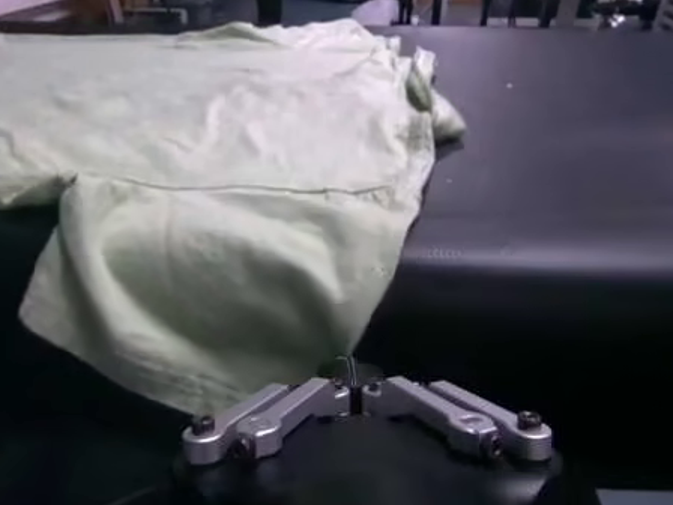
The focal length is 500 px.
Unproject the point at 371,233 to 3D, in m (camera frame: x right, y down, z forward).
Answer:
(0.017, -0.009, 0.239)

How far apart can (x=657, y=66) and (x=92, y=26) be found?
29.21 inches

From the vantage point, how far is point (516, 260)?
0.239 meters

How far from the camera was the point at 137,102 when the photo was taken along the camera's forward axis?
39.2 cm

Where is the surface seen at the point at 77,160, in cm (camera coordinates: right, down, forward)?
(-16.3, -5.8, 30.6)

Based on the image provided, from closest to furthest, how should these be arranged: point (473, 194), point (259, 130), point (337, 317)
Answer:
point (337, 317), point (473, 194), point (259, 130)

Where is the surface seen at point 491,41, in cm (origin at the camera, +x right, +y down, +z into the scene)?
(19.3, -26.3, 61.7)

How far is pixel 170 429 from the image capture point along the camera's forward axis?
272 millimetres

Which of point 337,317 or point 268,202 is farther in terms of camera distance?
point 268,202

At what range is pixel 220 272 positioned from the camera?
226 mm

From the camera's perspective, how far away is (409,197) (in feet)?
0.874

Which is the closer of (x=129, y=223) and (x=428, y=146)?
(x=129, y=223)

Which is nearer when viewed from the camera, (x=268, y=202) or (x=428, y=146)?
(x=268, y=202)

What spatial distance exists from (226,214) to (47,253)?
88 millimetres

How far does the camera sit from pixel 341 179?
27.8 centimetres

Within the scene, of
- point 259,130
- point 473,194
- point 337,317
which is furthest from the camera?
point 259,130

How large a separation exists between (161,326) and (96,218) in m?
0.062

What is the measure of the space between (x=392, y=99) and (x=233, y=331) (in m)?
0.237

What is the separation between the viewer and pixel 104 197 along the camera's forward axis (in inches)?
9.62

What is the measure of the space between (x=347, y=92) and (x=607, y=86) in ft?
0.853

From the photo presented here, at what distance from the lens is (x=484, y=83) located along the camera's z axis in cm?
48.2

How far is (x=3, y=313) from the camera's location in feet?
0.842

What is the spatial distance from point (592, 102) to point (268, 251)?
35.4 cm
